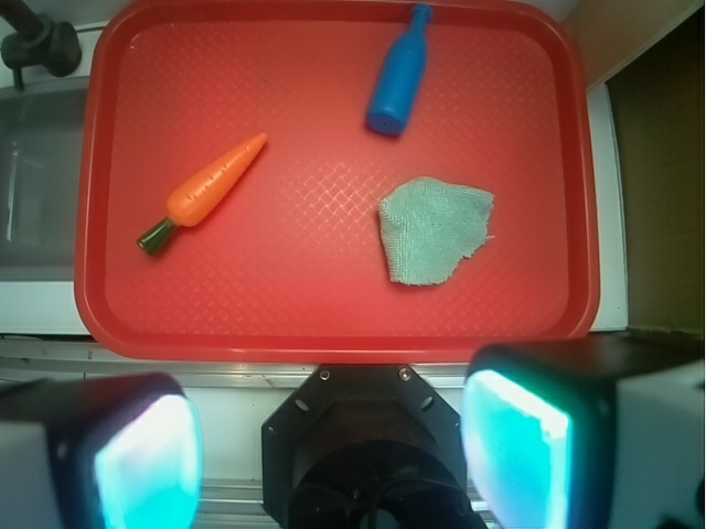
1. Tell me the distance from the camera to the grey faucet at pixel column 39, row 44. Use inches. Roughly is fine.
10
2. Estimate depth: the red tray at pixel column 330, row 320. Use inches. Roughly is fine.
11
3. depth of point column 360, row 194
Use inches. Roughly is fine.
11
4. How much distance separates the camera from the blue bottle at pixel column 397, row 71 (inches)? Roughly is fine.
11
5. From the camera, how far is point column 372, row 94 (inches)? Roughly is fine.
11
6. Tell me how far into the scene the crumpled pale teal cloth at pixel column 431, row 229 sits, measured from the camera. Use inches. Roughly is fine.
10
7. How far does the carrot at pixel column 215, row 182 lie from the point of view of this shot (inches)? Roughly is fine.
11
